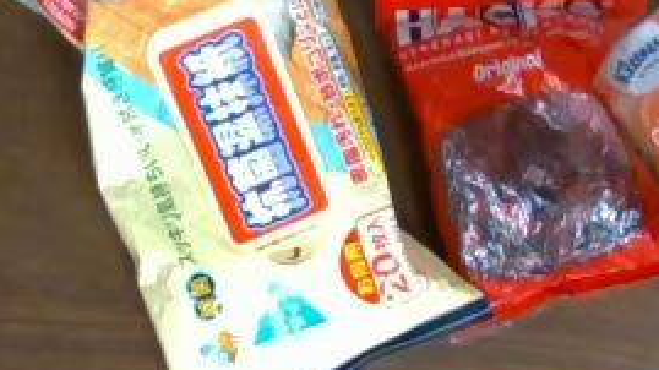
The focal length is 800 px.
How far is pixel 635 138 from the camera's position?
0.335m

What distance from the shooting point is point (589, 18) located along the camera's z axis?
0.338 metres

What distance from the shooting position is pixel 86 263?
0.344 m

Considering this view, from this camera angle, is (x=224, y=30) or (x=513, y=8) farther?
(x=513, y=8)

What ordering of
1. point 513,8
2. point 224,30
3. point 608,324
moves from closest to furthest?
point 224,30 < point 513,8 < point 608,324

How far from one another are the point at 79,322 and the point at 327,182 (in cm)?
12.4

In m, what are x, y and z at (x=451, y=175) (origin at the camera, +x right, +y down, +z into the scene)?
(0.051, -0.004, 0.338)

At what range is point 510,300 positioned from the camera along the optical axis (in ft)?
1.105

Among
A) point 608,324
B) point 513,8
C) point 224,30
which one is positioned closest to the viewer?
point 224,30

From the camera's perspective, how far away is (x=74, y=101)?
0.352 metres

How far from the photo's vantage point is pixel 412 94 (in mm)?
346

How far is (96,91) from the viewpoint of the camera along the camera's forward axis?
12.47 inches

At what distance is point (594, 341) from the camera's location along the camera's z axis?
0.367m

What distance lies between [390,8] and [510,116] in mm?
70

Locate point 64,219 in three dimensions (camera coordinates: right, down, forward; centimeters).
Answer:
(-11.6, 1.5, 34.5)

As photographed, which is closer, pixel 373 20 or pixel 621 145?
pixel 621 145

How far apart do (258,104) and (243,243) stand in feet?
0.188

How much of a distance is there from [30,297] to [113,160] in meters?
0.074

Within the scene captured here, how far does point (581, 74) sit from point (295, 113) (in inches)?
4.69

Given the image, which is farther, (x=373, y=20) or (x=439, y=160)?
(x=373, y=20)

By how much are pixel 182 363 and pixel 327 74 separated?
0.436ft

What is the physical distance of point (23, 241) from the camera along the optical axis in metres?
0.342

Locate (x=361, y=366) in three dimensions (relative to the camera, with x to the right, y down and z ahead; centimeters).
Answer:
(1.3, 7.7, 33.5)
